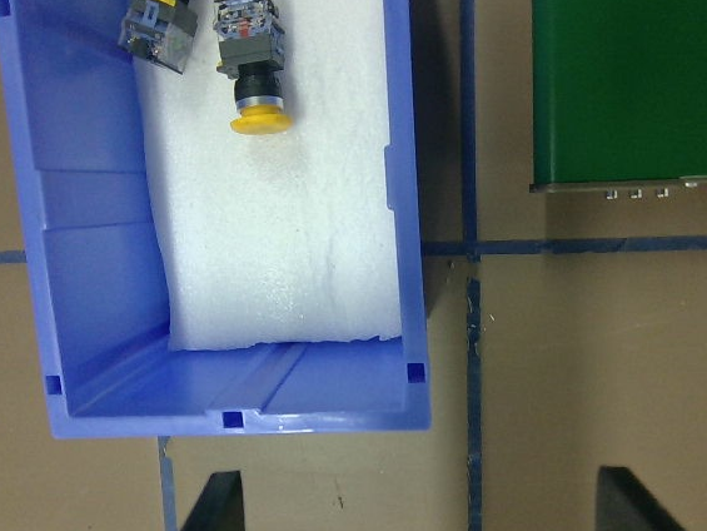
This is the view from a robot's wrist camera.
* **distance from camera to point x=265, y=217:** 0.394 metres
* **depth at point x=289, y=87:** 0.382 metres
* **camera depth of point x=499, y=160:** 0.400 metres
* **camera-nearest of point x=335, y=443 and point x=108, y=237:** point x=108, y=237
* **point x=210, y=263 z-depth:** 0.403 metres
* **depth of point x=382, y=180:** 0.381 metres
